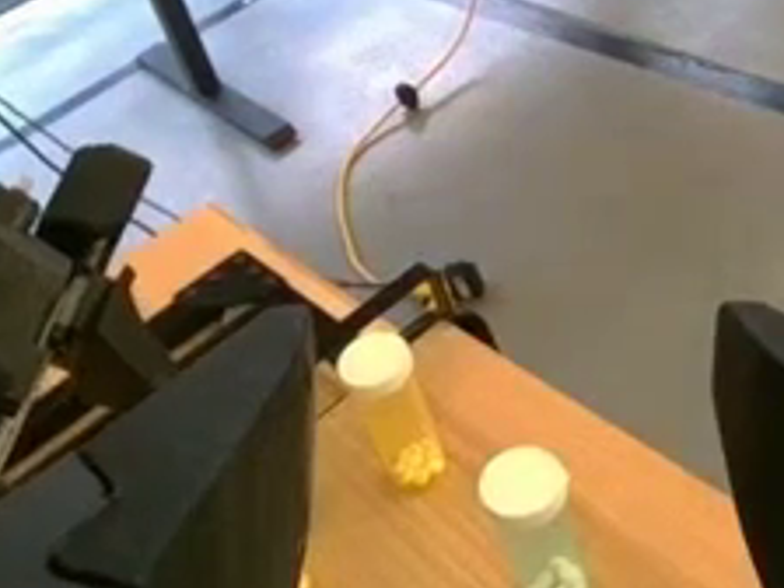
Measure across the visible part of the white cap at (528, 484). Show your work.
True span ≈ 2.7 cm
Edge pixels: (481, 484), (568, 484)
Span in pixels = 568 - 481 = 87 px
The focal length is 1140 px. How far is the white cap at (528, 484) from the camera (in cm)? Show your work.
Distance from the camera = focal length × true span / span in pixels = 1140 × 2.7 / 87 = 35.4 cm
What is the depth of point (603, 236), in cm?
206.3
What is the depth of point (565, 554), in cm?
35.9
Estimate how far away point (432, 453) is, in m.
0.433
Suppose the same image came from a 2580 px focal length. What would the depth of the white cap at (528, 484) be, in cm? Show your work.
Distance from the camera = focal length × true span / span in pixels = 2580 × 2.7 / 87 = 80.1 cm
